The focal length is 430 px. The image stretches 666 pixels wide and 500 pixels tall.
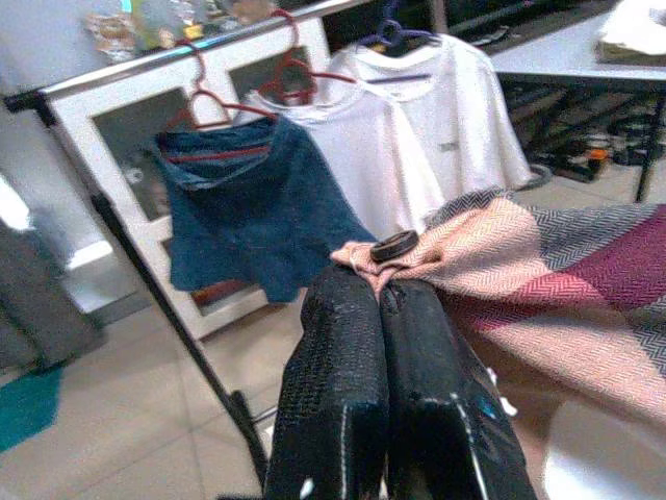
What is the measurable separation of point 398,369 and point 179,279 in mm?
844

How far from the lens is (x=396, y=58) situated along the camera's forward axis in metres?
0.800

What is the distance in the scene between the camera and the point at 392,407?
61 millimetres

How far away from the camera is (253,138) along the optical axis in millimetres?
694

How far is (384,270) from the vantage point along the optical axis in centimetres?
9.1

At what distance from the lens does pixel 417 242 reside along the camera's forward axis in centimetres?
9.6

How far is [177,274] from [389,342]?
2.758 feet

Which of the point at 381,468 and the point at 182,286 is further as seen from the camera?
the point at 182,286

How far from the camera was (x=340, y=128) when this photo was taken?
73.3 cm

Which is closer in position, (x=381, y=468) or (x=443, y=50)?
(x=381, y=468)

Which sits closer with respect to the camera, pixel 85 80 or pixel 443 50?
pixel 85 80

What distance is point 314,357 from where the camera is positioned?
2.55 inches

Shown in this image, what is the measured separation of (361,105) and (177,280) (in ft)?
1.599

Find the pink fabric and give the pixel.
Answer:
[489,261]

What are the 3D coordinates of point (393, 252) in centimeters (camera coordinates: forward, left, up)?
(9.3, -1.2, -0.1)

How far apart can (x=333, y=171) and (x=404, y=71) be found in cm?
23.9

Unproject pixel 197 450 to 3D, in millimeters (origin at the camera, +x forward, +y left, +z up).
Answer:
(1082, 357, -516)

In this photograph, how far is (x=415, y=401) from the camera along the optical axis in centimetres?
5.9
